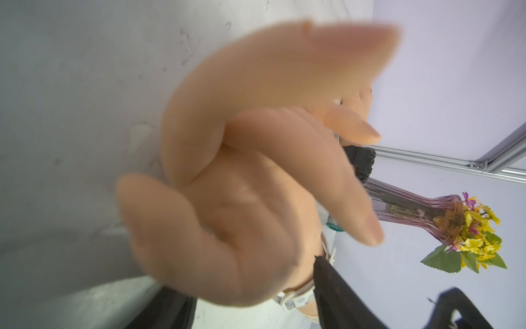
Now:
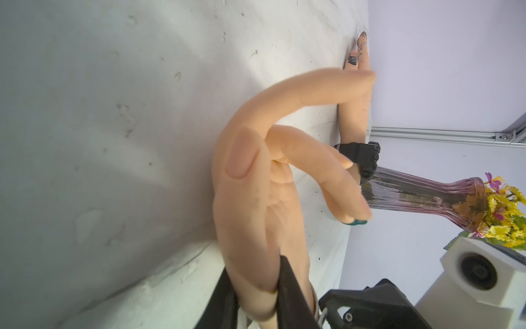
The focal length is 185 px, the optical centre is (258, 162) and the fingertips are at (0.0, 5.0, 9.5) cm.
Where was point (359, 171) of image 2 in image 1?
[355, 174]
